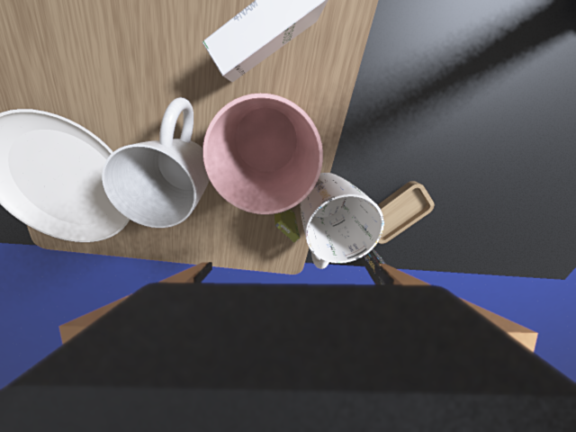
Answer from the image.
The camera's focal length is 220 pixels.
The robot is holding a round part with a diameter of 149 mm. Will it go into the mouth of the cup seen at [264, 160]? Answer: no
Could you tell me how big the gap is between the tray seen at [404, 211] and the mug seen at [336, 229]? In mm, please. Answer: 37 mm
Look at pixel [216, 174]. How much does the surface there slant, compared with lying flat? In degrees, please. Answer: 89 degrees
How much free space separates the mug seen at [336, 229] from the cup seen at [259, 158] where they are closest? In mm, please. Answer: 21 mm
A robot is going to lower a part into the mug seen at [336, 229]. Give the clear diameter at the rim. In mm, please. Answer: 74 mm
